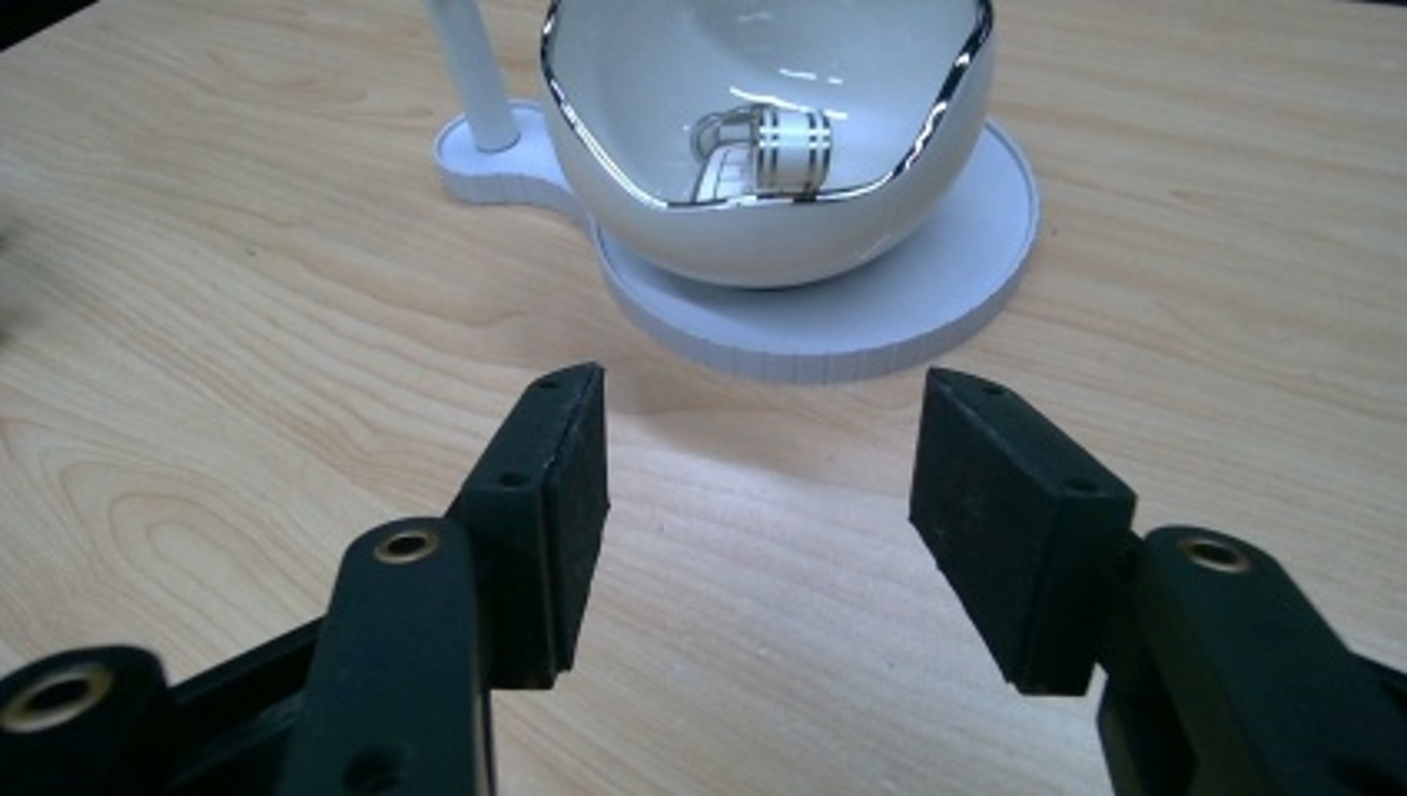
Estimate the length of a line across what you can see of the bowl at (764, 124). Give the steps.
True size ≈ 12.0 cm
Edges: (552, 144), (973, 144)
Size in pixels = 973 − 552 = 421 px
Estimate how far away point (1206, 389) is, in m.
0.224
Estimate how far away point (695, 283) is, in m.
0.256
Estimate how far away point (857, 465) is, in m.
0.221
